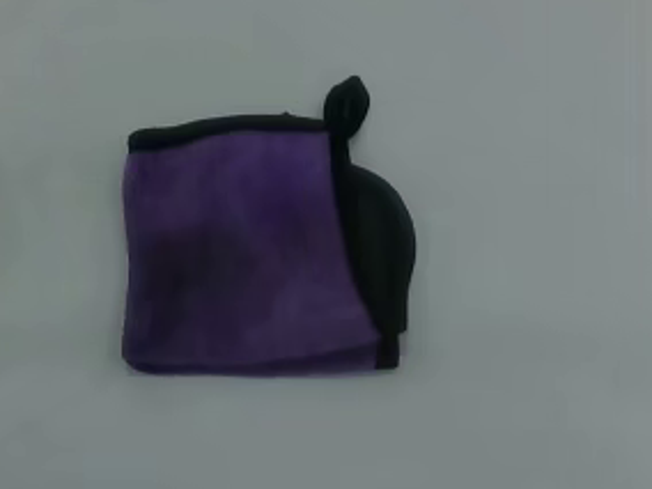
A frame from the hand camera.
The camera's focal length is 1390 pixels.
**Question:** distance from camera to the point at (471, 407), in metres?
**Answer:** 0.546

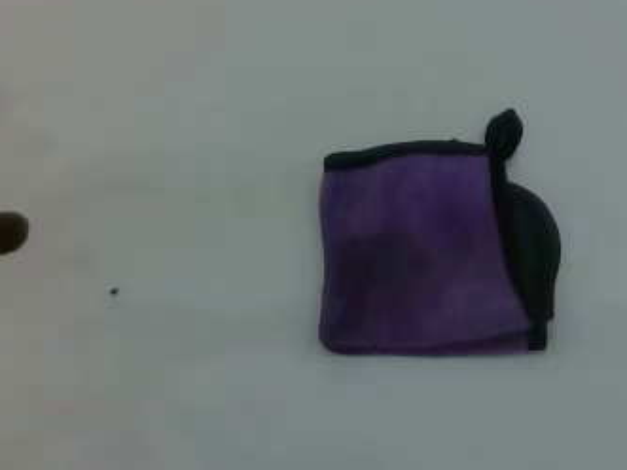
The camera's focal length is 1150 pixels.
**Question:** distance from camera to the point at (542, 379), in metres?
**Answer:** 0.535

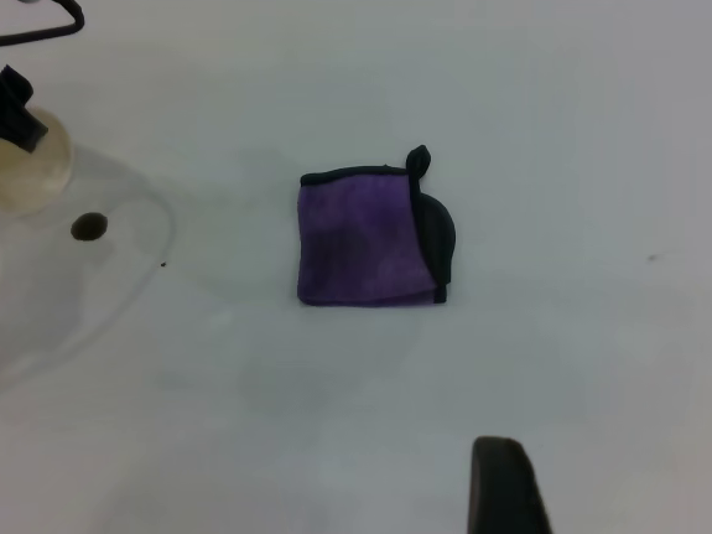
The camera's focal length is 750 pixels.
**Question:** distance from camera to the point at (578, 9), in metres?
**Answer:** 0.731

